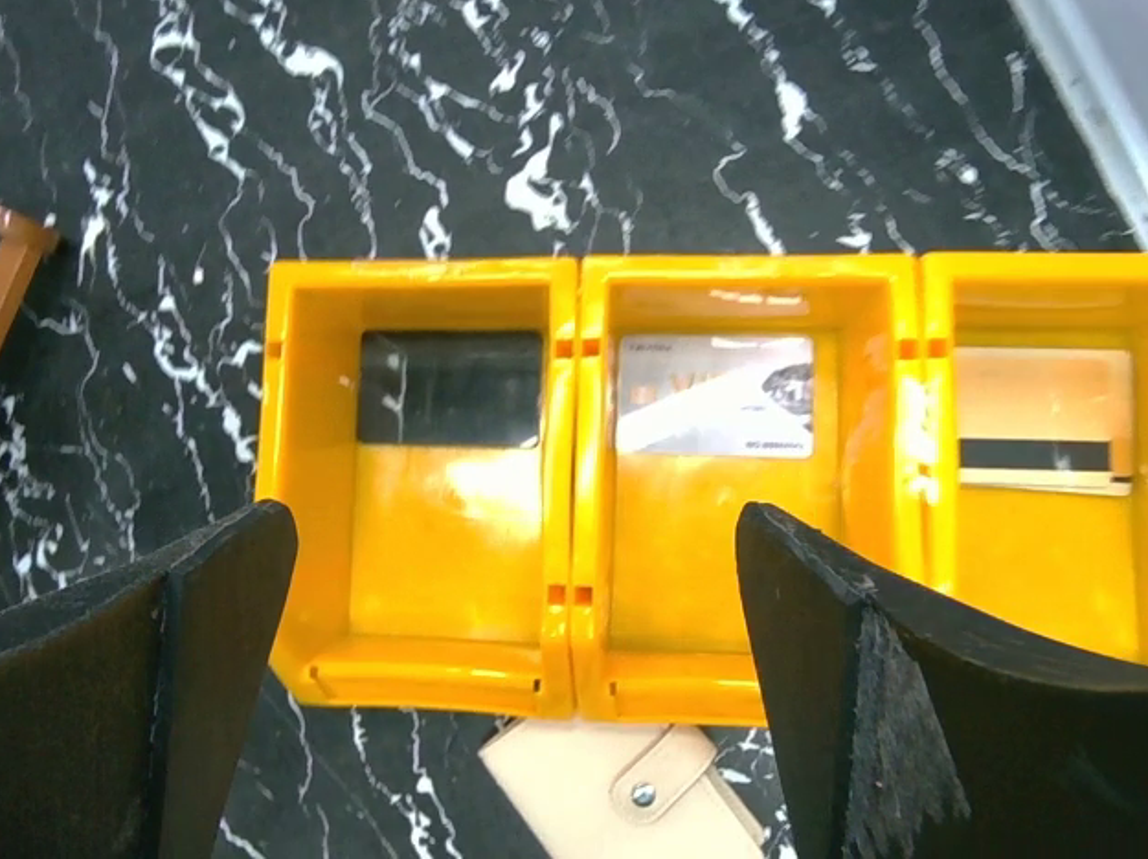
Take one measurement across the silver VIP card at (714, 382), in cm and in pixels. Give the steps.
Real span ≈ 5.3 cm
Edge pixels: (713, 454), (716, 337)
Apparent span = √((716 - 713)² + (454 - 337)²) = 117 px
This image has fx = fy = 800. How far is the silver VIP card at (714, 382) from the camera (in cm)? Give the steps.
Depth = focal length · real span / apparent span = 800 · 5.3 / 117 = 36.2 cm
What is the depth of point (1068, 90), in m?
0.36
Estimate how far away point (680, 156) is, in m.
0.37
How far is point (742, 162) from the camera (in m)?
0.37
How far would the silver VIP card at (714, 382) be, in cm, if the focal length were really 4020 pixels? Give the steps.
Depth = focal length · real span / apparent span = 4020 · 5.3 / 117 = 182.1 cm
